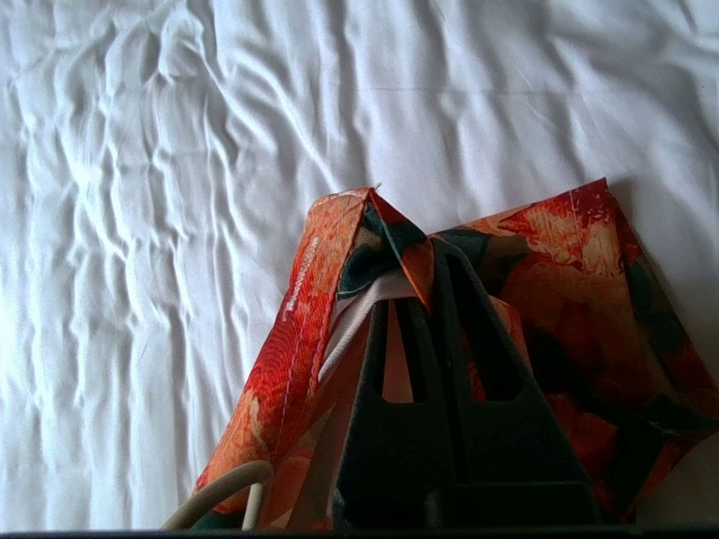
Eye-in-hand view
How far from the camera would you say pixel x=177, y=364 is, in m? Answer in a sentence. From the viewpoint of this photo, pixel x=177, y=364 is 0.400 m away.
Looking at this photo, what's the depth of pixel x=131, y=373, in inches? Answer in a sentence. Pixel x=131, y=373 is at a depth of 16.7 in.
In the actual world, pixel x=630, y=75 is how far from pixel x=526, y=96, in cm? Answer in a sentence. Pixel x=526, y=96 lies at a distance from pixel x=630, y=75 of about 5.5 cm.
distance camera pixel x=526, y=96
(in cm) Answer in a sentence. Looking through the camera, pixel x=526, y=96 is about 27.2 cm away.
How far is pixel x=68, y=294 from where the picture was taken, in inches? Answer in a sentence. Measured from the camera, pixel x=68, y=294 is 18.3 in away.
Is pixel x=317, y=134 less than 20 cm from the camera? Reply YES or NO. NO
